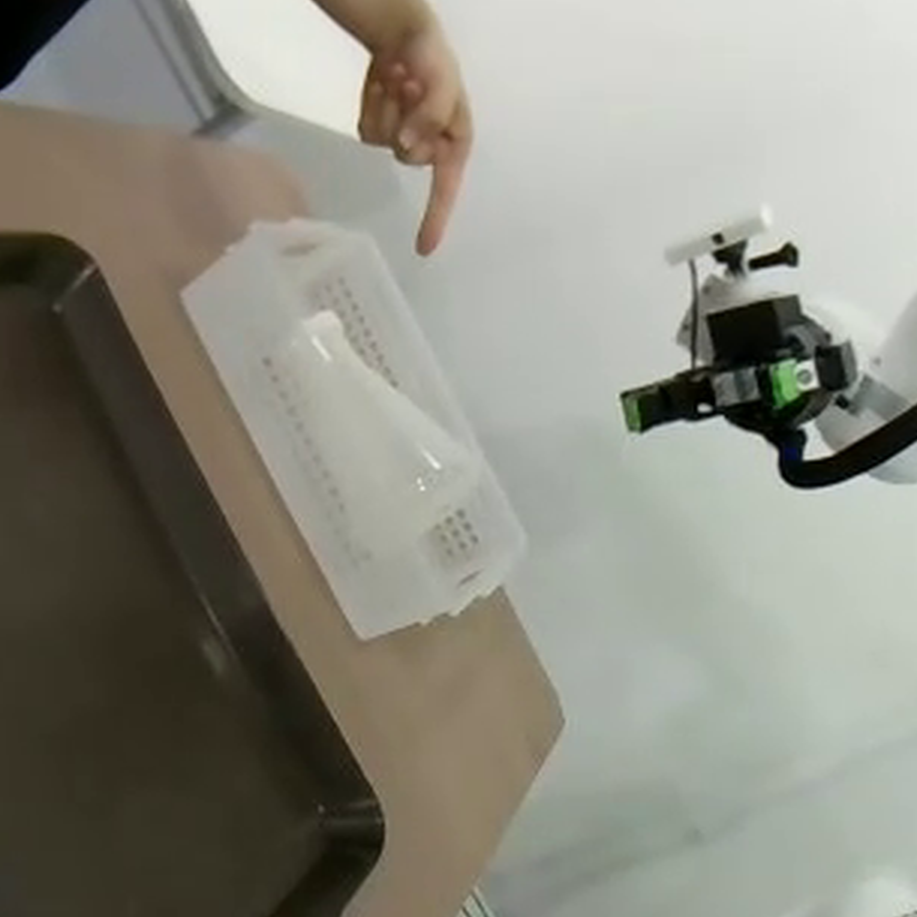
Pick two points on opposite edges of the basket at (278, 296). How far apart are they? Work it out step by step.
Actual size ≈ 28.0 cm
Edges: (255, 227), (453, 612)
Apparent size = √((453 - 255)² + (612 - 227)²) = 433 px
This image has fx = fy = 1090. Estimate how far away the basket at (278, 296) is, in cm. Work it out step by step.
Distance from the camera = focal length × actual size / apparent size = 1090 × 28.0 / 433 = 70.5 cm
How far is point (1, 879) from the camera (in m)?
0.376
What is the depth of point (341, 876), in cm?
56.3
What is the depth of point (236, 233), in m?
0.778
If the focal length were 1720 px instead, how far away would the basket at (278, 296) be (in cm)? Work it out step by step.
Distance from the camera = focal length × actual size / apparent size = 1720 × 28.0 / 433 = 111.2 cm
